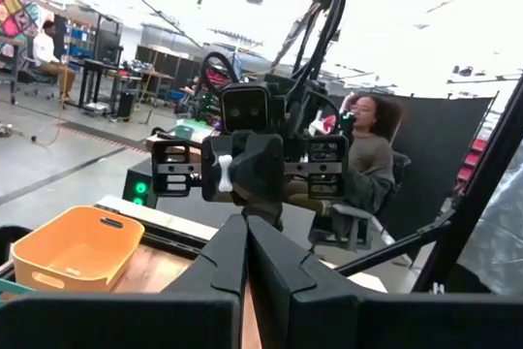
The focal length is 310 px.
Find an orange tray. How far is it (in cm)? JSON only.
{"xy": [73, 256], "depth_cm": 56.7}
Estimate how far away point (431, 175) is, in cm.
311.4
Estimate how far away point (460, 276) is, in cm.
245.7
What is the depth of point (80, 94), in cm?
553.7
